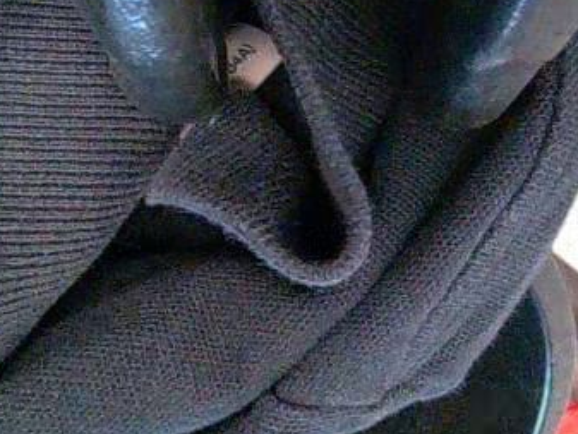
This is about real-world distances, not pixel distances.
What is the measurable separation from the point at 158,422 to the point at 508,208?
2.18 inches

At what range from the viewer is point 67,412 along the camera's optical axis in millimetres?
93

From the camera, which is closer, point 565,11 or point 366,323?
point 565,11

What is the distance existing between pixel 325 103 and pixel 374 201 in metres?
0.017

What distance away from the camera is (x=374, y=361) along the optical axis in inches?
3.97

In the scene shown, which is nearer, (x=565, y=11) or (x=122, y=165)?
(x=565, y=11)

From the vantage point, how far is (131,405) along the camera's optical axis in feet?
0.309

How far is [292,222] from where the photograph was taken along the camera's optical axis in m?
0.088

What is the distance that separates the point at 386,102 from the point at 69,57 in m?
0.040

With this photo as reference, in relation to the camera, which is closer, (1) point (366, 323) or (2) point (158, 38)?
(2) point (158, 38)

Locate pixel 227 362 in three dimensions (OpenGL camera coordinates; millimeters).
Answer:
(-8, -20, -97)

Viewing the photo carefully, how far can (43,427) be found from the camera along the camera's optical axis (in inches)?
3.67

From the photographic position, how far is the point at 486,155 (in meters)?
0.090

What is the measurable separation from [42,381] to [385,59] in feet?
0.205

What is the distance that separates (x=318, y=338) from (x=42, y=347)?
0.125ft

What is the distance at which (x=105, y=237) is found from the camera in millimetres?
89

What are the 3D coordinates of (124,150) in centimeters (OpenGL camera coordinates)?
(-2.0, 0.8, -8.4)

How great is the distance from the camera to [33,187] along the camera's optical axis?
8.3 cm

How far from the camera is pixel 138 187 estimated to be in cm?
8.7

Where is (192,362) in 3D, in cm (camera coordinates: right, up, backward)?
(-1.3, -2.0, -9.6)
